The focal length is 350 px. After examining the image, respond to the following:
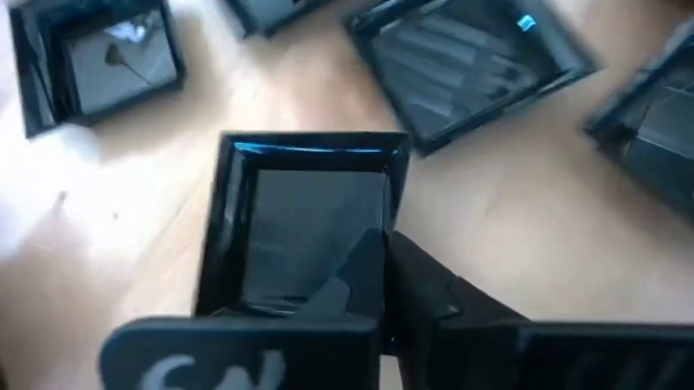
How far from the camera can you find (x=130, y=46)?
13.5cm

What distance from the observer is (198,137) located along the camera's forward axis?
0.129 m

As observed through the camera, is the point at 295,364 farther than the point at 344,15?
No

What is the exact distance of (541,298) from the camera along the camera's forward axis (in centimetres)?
10.7

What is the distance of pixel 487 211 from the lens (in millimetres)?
114

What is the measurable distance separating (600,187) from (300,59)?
0.367 feet

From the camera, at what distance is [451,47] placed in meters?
0.120

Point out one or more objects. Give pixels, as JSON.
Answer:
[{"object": "raised-rim square plate", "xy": [305, 218]}]

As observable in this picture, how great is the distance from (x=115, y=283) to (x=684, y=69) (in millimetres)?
194

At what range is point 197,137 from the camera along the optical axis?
129 millimetres

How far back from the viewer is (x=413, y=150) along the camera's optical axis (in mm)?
119

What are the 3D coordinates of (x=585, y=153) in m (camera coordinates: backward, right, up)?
(-0.115, 0.079, 0.014)

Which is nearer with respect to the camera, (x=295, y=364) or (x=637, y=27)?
(x=295, y=364)

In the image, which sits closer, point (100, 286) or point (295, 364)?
point (295, 364)

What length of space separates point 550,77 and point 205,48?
12.5cm

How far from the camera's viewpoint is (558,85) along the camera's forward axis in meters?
0.110

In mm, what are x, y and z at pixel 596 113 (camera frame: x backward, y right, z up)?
(-114, 83, 27)
